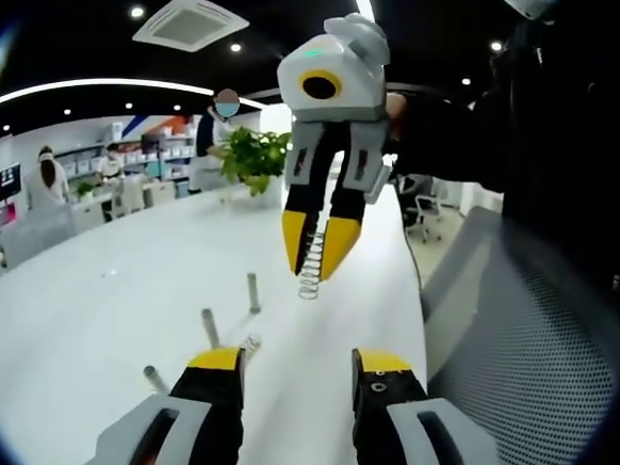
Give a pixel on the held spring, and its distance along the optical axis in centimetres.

(309, 270), 17 cm

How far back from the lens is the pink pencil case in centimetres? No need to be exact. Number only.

no pink pencil case in this image

